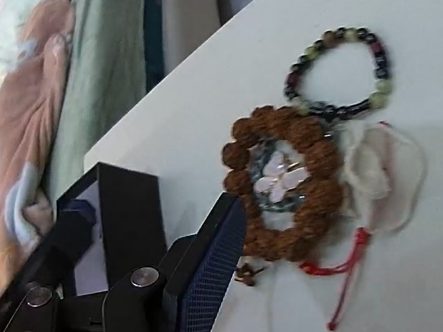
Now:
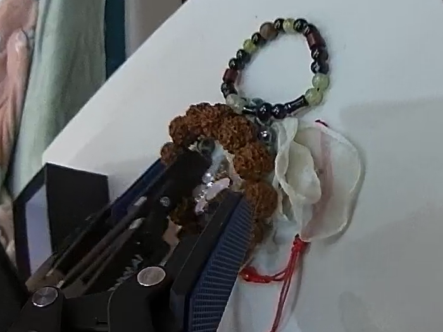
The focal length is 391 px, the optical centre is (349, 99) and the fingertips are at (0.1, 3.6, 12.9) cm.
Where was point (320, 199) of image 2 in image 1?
[387, 194]
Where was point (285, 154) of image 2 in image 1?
[354, 153]
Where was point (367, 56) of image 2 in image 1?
[428, 64]
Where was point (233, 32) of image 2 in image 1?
[293, 39]
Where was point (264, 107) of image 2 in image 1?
[329, 109]
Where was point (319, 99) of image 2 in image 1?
[383, 102]
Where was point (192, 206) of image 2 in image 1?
[255, 202]
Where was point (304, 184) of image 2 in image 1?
[372, 180]
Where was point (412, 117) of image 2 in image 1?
out of view
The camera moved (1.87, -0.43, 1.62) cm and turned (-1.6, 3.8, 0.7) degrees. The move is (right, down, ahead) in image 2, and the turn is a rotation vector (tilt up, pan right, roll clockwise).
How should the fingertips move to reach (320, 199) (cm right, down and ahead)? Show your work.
Same point in image 1: (387, 194)
Lens distortion: small
Corrected for the turn = (387, 194) rotated by (1.6, -3.8, -0.7) degrees = (362, 182)
Shift in x = 362 - 320 = 42 px
Pixels from centre = 362 - 349 = 13 px
Depth = (focal length * move right - pixels from centre * move ahead) / shift = (391 * 1.87 - 13 * 1.62) / 42 = (731.17 - 21.06) / 42 = 710.11 / 42 = 16.9 cm
Right of the camera = (x - centre x) * depth / focal length = (320 - 349) * 16.9 / 391 = -1.3 cm
Down from the camera = (y - centre y) * depth / focal length = (199 - 99) * 16.9 / 391 = 4.3 cm
From the fingertips = (right, down, depth) - fingertips = (-1.3, 4.3, 16.9) - (0.1, 3.6, 12.9) = (-1.4, 0.7, 4.0) cm
Between the fingers? no
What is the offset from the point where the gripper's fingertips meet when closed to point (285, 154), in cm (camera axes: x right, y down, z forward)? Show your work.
Same point in image 1: (354, 153)
Lens distortion: small
Corrected for the turn = (354, 153) rotated by (1.6, -3.8, -0.7) degrees = (329, 142)
Shift in x = 329 - 285 = 44 px
Pixels from centre = 329 - 349 = -20 px
Depth = (focal length * move right - pixels from centre * move ahead) / shift = (391 * 1.87 - (-20) * 1.62) / 44 = (731.17 - (-32.4)) / 44 = 763.57 / 44 = 17.4 cm
Right of the camera = (x - centre x) * depth / focal length = (285 - 349) * 17.4 / 391 = -2.8 cm
Down from the camera = (y - centre y) * depth / focal length = (154 - 99) * 17.4 / 391 = 2.4 cm
From the fingertips = (right, down, depth) - fingertips = (-2.8, 2.4, 17.4) - (0.1, 3.6, 12.9) = (-2.9, -1.2, 4.5) cm
Between the fingers? no
